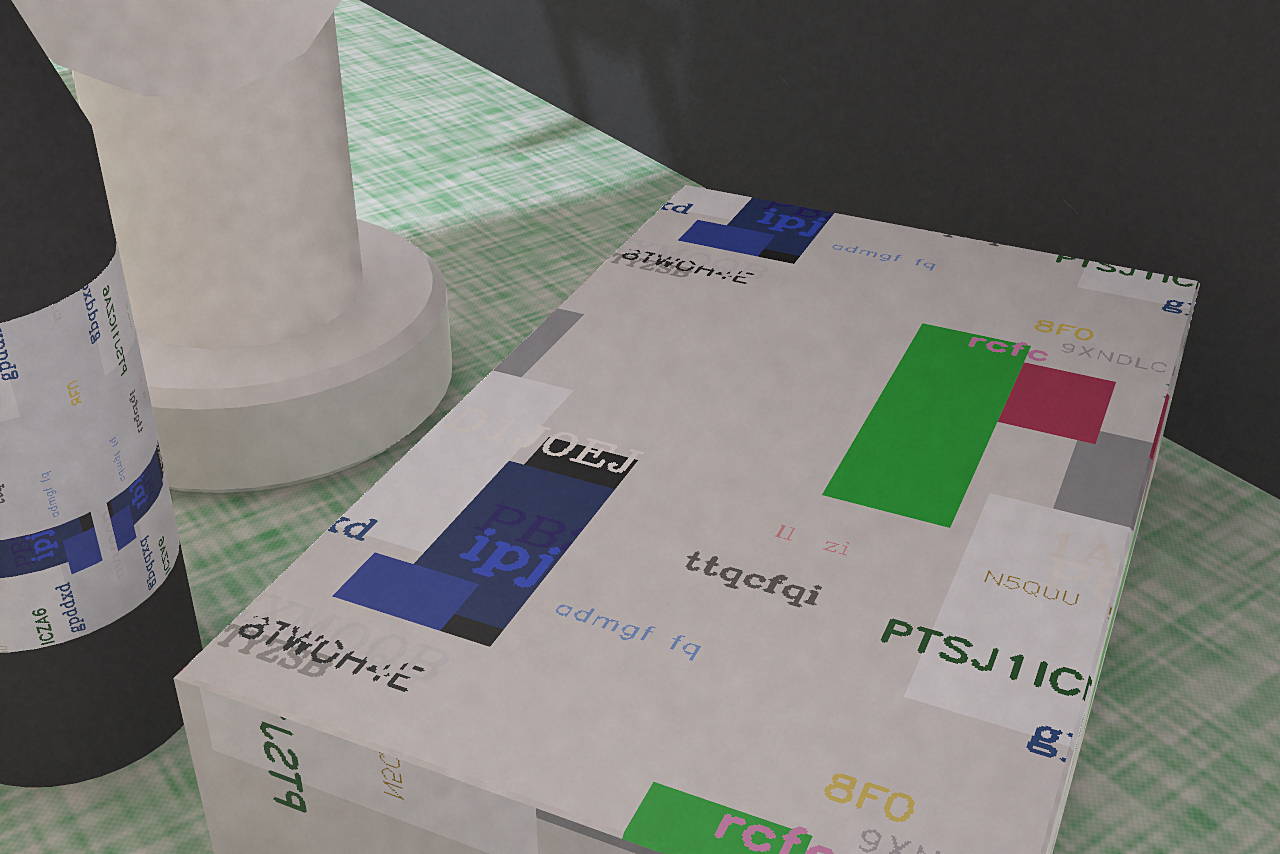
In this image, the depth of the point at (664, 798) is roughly 0.240 metres.
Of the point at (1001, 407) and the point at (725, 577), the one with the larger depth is the point at (1001, 407).
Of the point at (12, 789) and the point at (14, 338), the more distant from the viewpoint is the point at (12, 789).
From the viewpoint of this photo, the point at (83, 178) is 0.272 metres away.
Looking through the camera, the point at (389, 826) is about 0.259 metres away.
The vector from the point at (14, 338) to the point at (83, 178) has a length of 0.032 metres.
